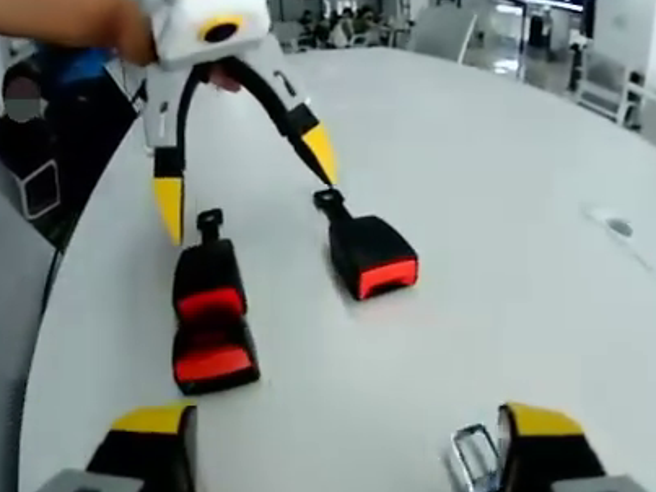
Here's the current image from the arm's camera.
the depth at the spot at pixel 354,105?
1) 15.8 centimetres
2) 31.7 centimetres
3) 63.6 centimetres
3) 63.6 centimetres
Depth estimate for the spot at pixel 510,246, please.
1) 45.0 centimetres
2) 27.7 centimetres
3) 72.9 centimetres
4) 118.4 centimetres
2) 27.7 centimetres
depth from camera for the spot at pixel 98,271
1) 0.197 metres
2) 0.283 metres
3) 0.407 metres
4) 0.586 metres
2) 0.283 metres
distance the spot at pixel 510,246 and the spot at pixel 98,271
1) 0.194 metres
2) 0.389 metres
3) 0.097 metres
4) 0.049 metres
2) 0.389 metres
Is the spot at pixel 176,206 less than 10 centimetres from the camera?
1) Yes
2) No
2) No
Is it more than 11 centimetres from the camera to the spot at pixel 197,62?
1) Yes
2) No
1) Yes
